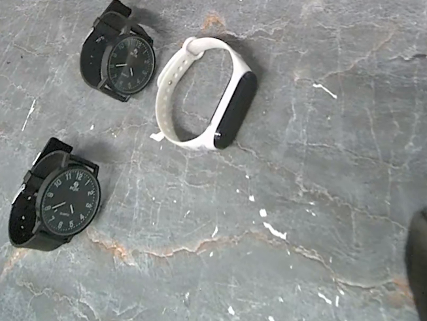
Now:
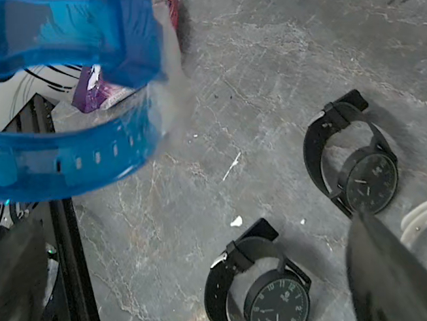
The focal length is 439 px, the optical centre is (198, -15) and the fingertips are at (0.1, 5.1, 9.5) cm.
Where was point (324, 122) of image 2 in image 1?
[96, 37]
